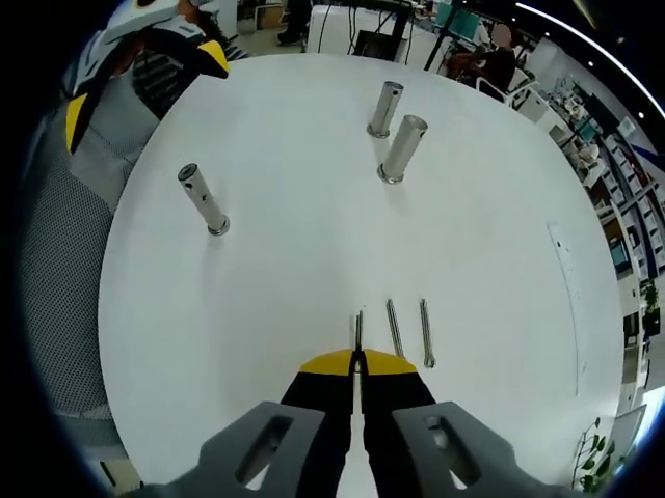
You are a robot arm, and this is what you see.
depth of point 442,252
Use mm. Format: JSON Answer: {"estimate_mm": 174}
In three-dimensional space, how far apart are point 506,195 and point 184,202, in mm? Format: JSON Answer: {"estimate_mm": 364}
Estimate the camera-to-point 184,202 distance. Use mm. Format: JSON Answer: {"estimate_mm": 152}
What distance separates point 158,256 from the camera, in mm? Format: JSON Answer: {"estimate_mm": 131}
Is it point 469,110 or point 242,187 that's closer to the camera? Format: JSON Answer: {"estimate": "point 242,187"}
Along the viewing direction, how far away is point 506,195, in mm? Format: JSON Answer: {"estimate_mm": 228}
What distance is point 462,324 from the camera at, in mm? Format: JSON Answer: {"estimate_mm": 153}
